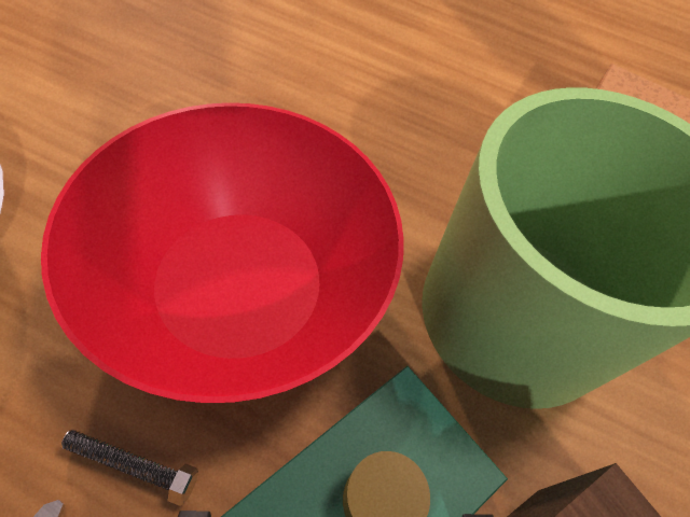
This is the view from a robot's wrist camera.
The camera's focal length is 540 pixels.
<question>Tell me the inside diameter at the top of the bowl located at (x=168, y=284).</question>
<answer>Approx. 10.4 centimeters.</answer>
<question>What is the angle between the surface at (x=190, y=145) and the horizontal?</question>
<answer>Approx. 58 degrees.</answer>
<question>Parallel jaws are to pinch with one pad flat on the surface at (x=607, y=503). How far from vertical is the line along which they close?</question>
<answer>Approx. 0 degrees.</answer>
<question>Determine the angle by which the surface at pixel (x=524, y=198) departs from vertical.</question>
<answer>Approx. 2 degrees.</answer>
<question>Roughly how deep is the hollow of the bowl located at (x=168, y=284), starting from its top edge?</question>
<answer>Approx. 3.4 centimeters.</answer>
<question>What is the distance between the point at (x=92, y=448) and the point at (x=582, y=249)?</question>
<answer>Approx. 17.9 centimeters.</answer>
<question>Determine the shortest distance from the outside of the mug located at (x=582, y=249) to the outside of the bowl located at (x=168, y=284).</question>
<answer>Approx. 1.3 centimeters.</answer>
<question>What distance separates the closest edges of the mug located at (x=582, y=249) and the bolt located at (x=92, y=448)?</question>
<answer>Approx. 8.7 centimeters.</answer>
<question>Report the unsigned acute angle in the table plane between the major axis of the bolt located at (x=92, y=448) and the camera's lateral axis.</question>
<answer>Approx. 19 degrees.</answer>
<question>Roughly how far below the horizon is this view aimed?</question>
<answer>Approx. 59 degrees.</answer>
